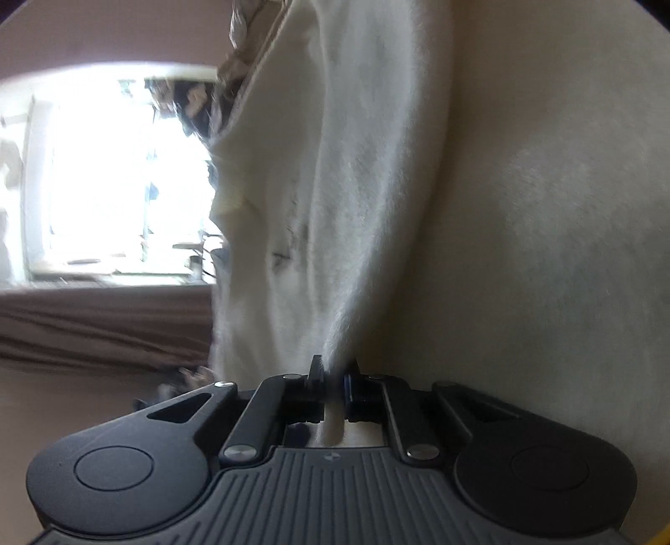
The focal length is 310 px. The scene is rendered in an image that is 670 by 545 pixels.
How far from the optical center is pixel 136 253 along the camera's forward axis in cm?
277.3

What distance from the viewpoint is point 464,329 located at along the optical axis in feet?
0.331

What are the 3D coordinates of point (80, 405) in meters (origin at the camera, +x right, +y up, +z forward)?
(-1.459, -0.677, 1.268)

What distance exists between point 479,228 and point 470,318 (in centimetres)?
3.1

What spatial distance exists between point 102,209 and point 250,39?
3095 millimetres

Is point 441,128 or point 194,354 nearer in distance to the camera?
point 441,128

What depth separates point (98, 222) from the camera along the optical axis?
97.31 inches

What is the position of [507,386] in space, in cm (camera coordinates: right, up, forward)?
(5.6, -3.2, 8.7)

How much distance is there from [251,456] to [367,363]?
0.259ft

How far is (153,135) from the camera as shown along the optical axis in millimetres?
2468

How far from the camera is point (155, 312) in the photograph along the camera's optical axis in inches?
59.50

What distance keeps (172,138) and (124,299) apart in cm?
198.1

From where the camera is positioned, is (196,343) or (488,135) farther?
(196,343)

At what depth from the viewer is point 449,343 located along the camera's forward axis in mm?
102

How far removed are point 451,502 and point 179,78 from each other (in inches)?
81.10

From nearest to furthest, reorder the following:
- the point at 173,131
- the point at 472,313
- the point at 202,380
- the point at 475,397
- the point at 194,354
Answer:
the point at 475,397 → the point at 472,313 → the point at 202,380 → the point at 194,354 → the point at 173,131

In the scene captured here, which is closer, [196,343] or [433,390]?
[433,390]

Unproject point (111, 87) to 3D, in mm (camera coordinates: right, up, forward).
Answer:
(-1950, 1748, 1789)

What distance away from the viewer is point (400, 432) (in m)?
0.064

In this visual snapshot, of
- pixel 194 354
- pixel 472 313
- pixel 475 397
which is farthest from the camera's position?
pixel 194 354

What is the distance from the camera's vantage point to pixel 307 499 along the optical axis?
1.76 inches

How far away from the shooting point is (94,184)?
2.340 meters

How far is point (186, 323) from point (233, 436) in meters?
1.747
